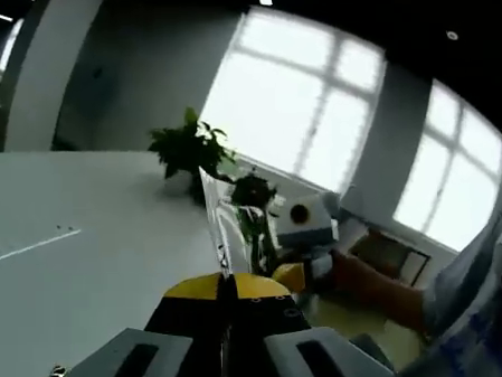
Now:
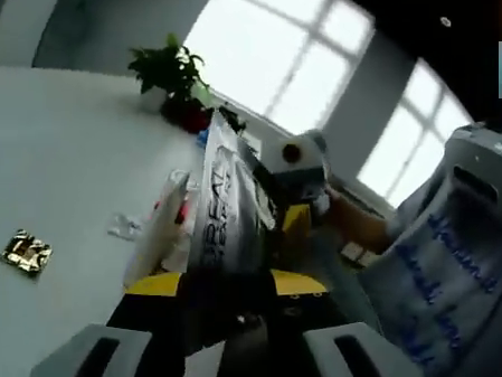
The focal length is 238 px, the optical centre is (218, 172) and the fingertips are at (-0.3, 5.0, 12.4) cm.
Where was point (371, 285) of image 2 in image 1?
out of view
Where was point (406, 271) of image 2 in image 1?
[449, 371]
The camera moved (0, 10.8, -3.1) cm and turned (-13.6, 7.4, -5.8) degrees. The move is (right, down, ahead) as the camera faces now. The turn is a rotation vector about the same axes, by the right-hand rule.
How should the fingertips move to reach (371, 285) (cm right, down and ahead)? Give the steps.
In image 1: out of view, so can't triangulate
Estimated depth ≈ 24.2 cm
Right of the camera ≈ 20.4 cm
Down from the camera ≈ 15.1 cm
Offset = (right, down, depth) − fingertips = (20.4, 15.1, 24.2) − (-0.3, 5.0, 12.4) = (20.7, 10.1, 11.8) cm
Is that point where the fingertips would close? no
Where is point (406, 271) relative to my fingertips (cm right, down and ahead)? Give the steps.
In image 1: (449, 371)
Lens distortion: too large to triangulate
Estimated depth ≈ 20.5 cm
Right of the camera ≈ 23.1 cm
Down from the camera ≈ 12.2 cm
Offset = (right, down, depth) − fingertips = (23.1, 12.2, 20.5) − (-0.3, 5.0, 12.4) = (23.4, 7.2, 8.1) cm
Is that point where the fingertips would close? no
